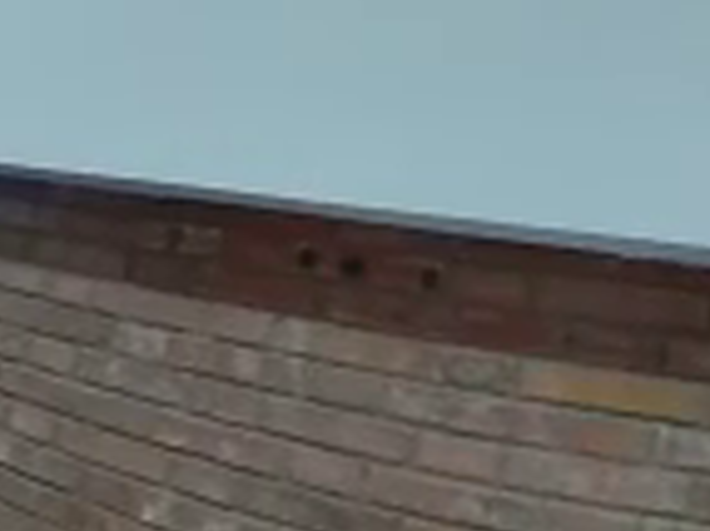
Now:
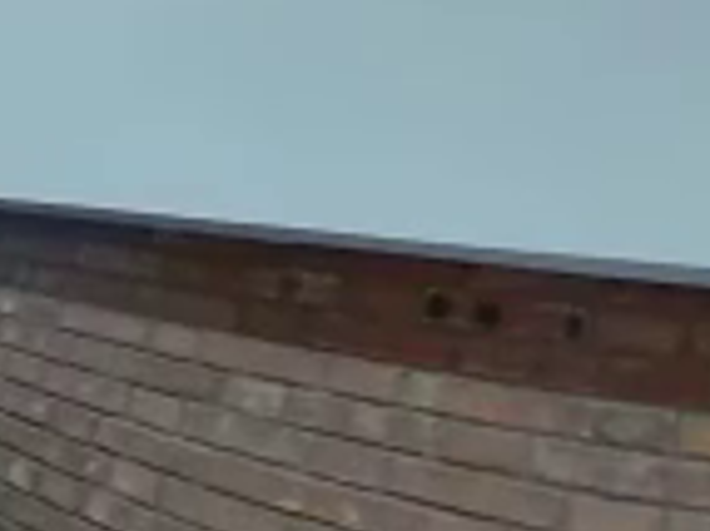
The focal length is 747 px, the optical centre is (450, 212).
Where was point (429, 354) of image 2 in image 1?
[299, 302]
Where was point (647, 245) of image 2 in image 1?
[487, 206]
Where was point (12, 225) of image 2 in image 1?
out of view
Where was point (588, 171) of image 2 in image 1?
[439, 137]
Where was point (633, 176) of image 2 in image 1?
[478, 142]
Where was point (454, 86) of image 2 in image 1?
[324, 56]
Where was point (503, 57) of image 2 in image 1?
[371, 29]
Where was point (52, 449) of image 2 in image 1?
out of view
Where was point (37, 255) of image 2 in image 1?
out of view
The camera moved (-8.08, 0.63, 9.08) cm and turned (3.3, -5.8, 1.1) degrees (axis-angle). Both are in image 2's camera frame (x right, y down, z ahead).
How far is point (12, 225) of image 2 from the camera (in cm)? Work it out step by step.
Same point in image 1: out of view, so can't triangulate
Depth ≈ 145.7 cm
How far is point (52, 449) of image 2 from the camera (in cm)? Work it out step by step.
Same point in image 1: out of view, so can't triangulate
Depth ≈ 120.4 cm
